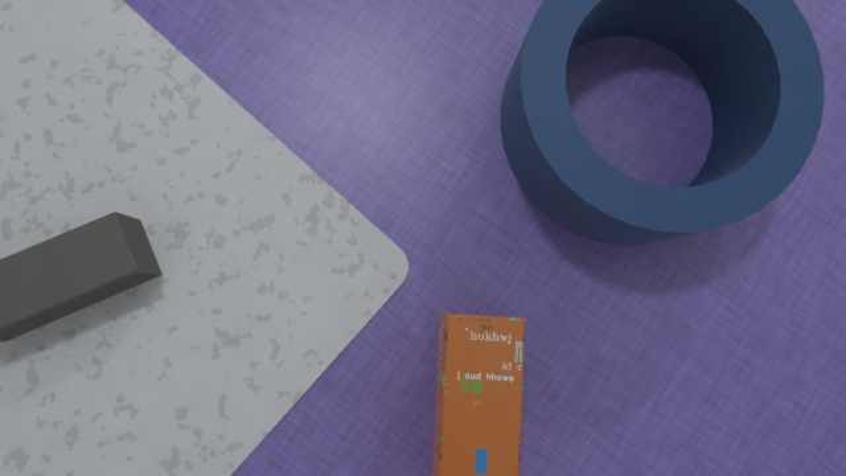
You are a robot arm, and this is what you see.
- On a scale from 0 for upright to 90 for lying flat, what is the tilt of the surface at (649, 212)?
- 90°
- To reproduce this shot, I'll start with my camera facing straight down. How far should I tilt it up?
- 6°
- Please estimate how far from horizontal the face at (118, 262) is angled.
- 0°
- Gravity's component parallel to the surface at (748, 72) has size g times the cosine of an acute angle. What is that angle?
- 0°
